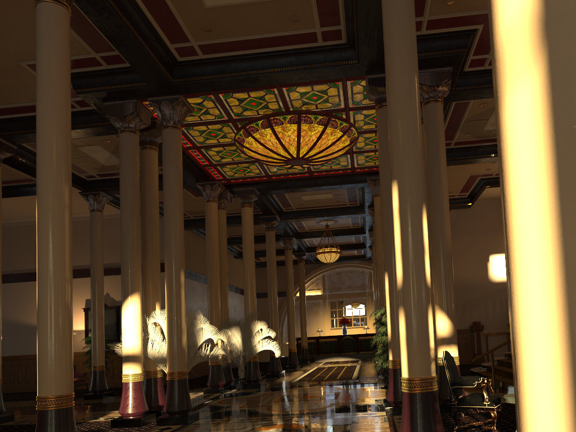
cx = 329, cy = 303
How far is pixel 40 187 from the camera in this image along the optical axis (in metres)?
5.38

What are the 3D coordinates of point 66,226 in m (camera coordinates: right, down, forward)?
(-2.91, -0.86, 5.46)

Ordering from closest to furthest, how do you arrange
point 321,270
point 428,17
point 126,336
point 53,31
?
point 53,31, point 428,17, point 126,336, point 321,270

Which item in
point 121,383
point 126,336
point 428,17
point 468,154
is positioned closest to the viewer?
point 428,17

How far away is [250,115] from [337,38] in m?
3.10

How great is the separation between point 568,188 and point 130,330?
28.9 ft

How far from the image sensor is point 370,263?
30.2 meters

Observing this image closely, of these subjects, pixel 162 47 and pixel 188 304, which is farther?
pixel 188 304

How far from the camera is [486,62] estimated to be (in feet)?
29.2

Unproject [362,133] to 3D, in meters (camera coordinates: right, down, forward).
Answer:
(0.80, -4.04, 11.60)

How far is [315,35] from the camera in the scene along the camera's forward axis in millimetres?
7829

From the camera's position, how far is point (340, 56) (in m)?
8.20

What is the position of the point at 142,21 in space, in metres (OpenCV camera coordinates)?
(-2.75, -4.13, 7.17)

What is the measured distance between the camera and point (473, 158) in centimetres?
1312

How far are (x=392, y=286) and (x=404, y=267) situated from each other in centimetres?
341

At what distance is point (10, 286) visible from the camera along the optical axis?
1798 cm

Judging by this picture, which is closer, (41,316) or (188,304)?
(41,316)

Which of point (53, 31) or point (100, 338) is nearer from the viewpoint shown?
point (53, 31)

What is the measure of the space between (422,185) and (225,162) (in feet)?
30.2

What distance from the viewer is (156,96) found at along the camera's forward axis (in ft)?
28.9

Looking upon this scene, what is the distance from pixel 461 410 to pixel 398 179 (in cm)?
327

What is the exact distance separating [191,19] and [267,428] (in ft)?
20.7

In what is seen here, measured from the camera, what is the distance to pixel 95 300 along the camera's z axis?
13.9 meters
